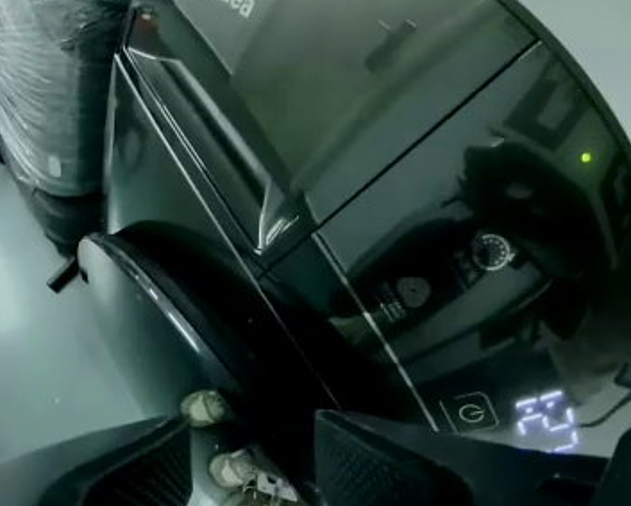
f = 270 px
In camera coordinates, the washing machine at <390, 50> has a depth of 0.073 meters.
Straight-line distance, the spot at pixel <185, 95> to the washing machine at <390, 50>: 0.106 meters.
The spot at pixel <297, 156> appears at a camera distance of 0.101 meters.
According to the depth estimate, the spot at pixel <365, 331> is 0.103 meters from the camera.
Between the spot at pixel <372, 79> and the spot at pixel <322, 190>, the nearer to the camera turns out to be the spot at pixel <372, 79>.
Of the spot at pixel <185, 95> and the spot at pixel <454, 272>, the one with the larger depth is the spot at pixel <185, 95>.
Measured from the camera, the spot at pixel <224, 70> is 0.106 meters away.
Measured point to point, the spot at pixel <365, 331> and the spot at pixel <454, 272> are 0.040 meters apart.
